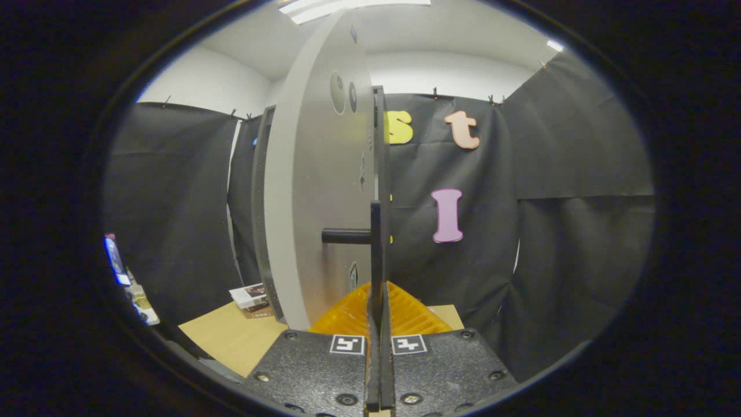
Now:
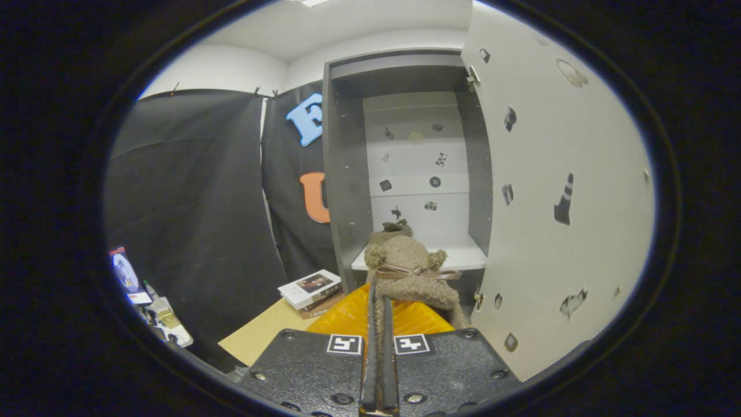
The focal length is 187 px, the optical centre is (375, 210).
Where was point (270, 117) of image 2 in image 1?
[241, 139]
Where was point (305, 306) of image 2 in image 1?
[247, 307]
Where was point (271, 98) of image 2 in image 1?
[245, 120]
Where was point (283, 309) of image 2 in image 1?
[232, 308]
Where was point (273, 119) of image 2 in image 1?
[243, 141]
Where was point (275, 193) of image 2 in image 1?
[237, 210]
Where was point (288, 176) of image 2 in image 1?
[248, 196]
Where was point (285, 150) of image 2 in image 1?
[247, 173]
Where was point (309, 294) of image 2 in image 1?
[251, 298]
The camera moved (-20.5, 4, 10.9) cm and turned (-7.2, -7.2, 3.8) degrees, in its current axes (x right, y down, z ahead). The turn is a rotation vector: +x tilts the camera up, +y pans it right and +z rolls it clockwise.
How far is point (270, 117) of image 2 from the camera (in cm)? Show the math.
In image 1: (241, 139)
Lens distortion: too large to triangulate
Estimated depth ≈ 89.5 cm
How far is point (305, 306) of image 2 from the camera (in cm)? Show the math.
In image 1: (247, 307)
Lens distortion: too large to triangulate
Estimated depth ≈ 58.5 cm
